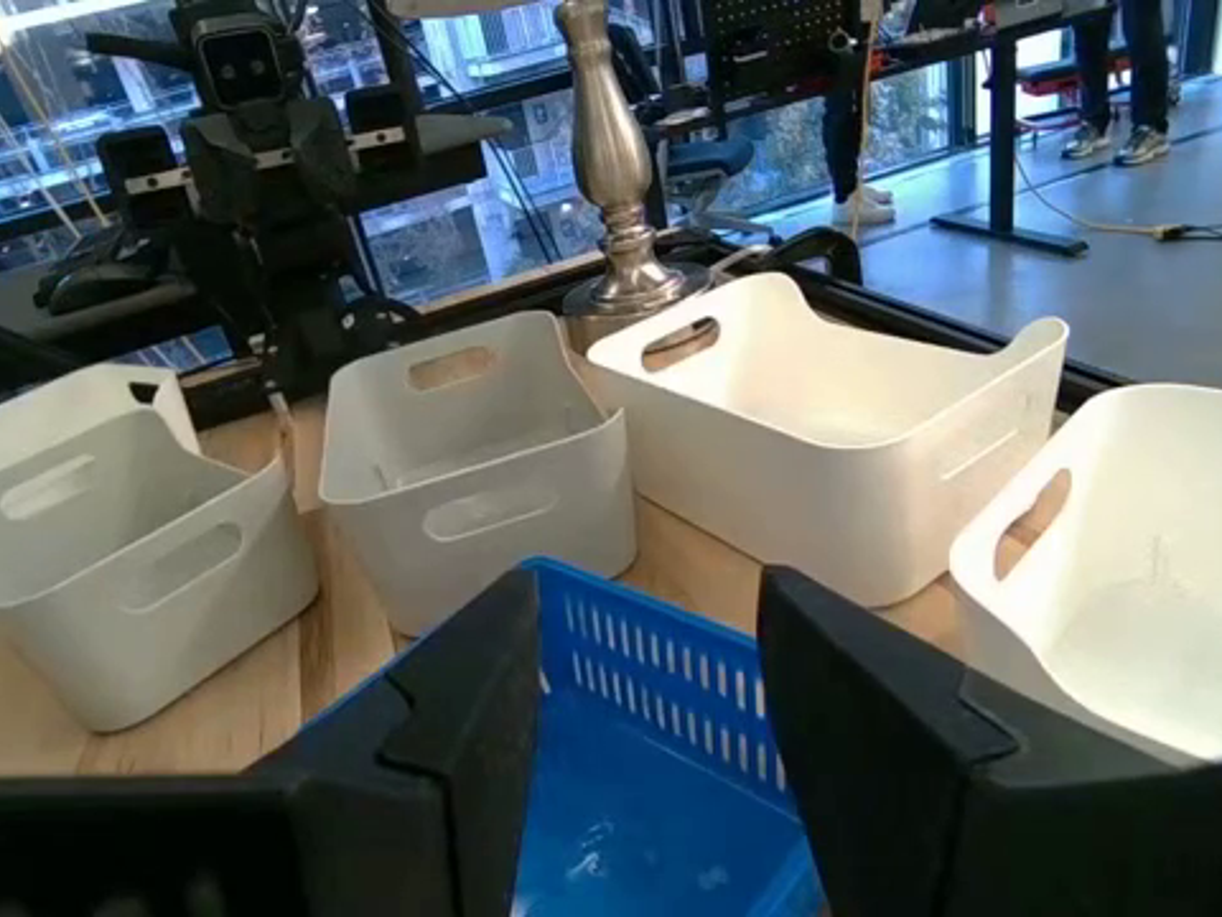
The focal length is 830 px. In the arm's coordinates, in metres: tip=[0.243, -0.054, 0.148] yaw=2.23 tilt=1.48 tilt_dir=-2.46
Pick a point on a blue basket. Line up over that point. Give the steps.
Blue basket: at (660, 831)
Going straight down, the gripper lands: below the image
Offset right in the image ≈ -0.018 m
Offset up in the image ≈ 0.099 m
Image right, in the arm's axes = (cos(yaw), sin(yaw)) = (cos(2.23), sin(2.23)) = (-0.612, 0.790)
Image up, in the arm's axes = (-sin(yaw), cos(yaw)) = (-0.790, -0.612)
Move = offset right × image right + offset up × image up = -0.018 × (-0.612, 0.790) + 0.099 × (-0.790, -0.612) = (-0.067, -0.075) m
Target = tip + move = (0.243, -0.054) + (-0.067, -0.075) = (0.176, -0.129) m
Length of the move = √((-0.067)² + (-0.075)²) = 0.101 m
Lined up already (within 0.02 m)? 0.101 ≥ 0.02, so no
